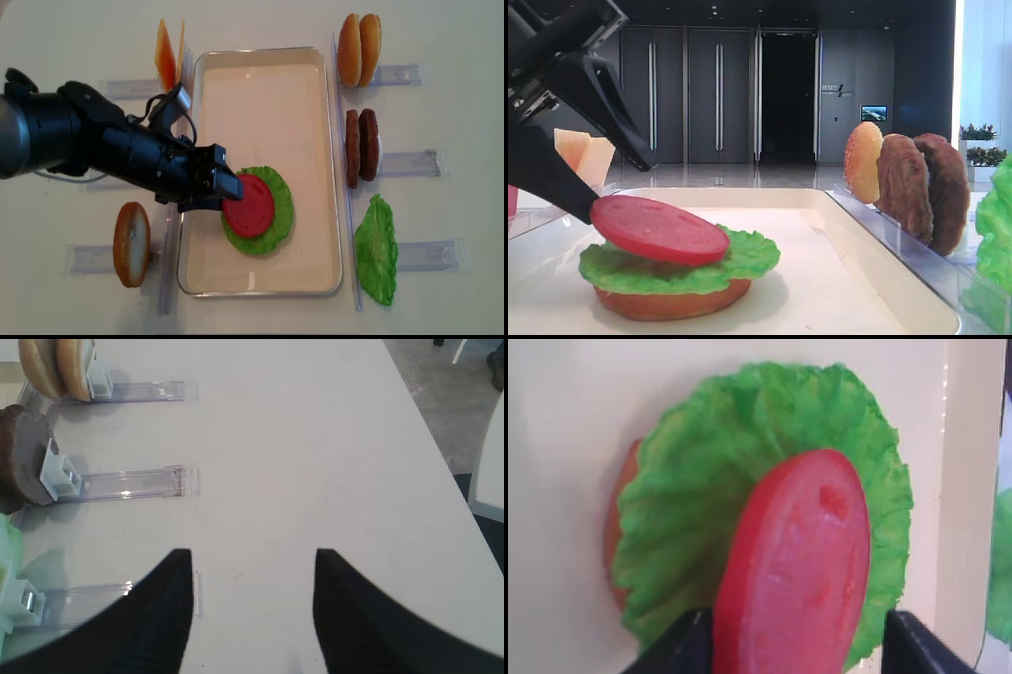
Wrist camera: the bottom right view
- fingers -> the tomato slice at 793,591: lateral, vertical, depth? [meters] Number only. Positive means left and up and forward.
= +0.002, +0.008, +0.005
